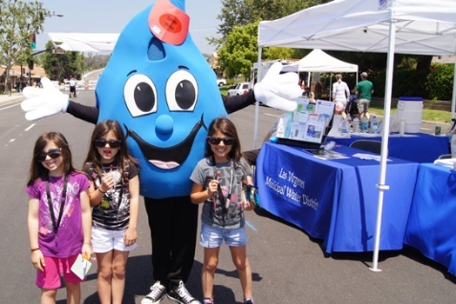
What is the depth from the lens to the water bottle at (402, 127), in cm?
719.1
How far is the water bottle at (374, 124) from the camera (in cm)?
753.3
